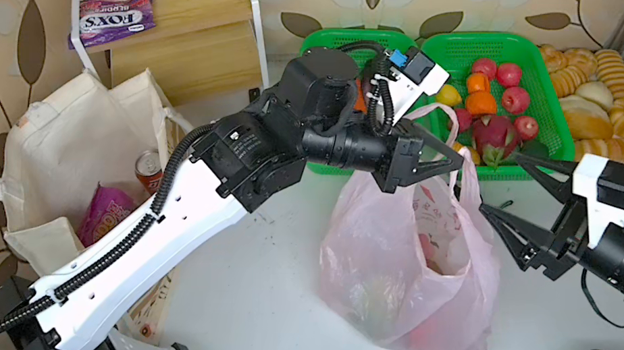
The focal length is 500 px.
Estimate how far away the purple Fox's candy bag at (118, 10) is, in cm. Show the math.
Real size: about 12.6 cm
Opposite edges: (78, 10), (158, 10)
Size in pixels = 158 - 78 = 80 px
Distance = focal length * real size / size in pixels = 500 * 12.6 / 80 = 78.8 cm
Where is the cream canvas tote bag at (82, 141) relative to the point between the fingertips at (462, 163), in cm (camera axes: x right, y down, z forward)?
-56.2, -0.9, 25.3
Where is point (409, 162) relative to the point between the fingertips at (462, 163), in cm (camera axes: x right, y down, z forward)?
-6.9, -0.8, -6.4
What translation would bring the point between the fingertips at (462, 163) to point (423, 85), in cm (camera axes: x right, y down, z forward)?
-5.3, -8.7, -4.6
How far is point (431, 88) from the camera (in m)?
0.519
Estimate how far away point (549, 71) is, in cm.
112.2
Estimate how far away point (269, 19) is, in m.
1.175
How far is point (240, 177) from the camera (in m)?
0.436
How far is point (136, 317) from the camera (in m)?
0.769
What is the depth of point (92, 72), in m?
0.811
